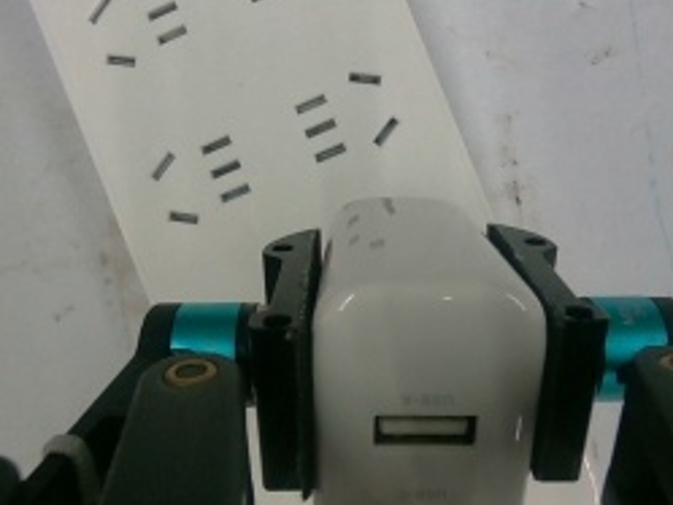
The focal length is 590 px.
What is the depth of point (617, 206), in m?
0.165
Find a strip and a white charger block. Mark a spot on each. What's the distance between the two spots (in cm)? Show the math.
Strip: at (214, 147), depth ≈ 14.4 cm
White charger block: at (420, 379), depth ≈ 8.3 cm
Offset in the image plane ≈ 6.6 cm
Depth offset = 14.4 − 8.3 = 6.1 cm
Total distance = √(offset in the image plane² + depth offset²) = √(6.6² + 6.1²) = 9.0 cm
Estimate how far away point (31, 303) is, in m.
0.179
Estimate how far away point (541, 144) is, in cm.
16.6
